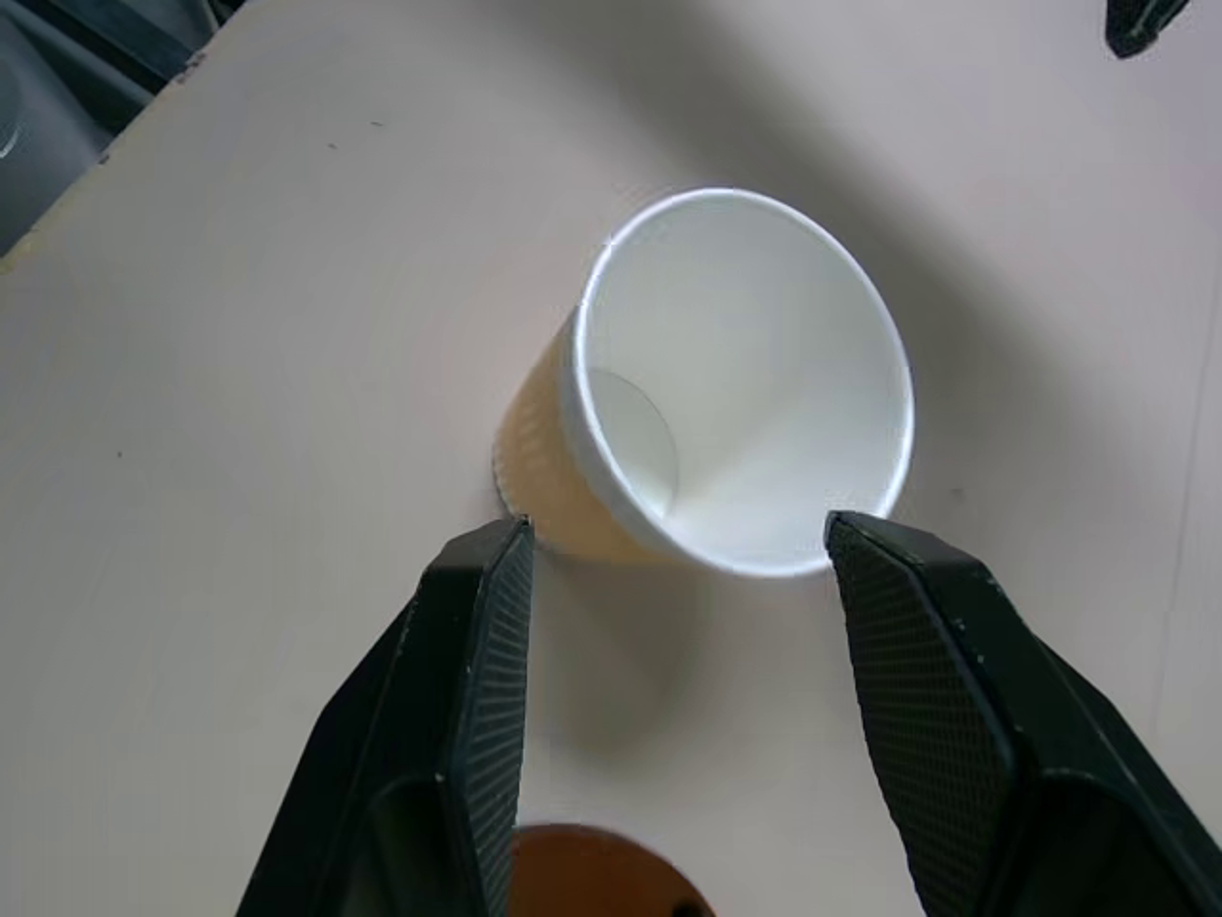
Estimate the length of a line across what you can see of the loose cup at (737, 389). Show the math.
Physical size: about 7.1 cm
Edge pixels: (737, 190), (737, 574)
Apparent size = 574 - 190 = 384 px
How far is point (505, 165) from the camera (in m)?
0.22
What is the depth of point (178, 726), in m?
0.16
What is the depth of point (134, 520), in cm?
16.5
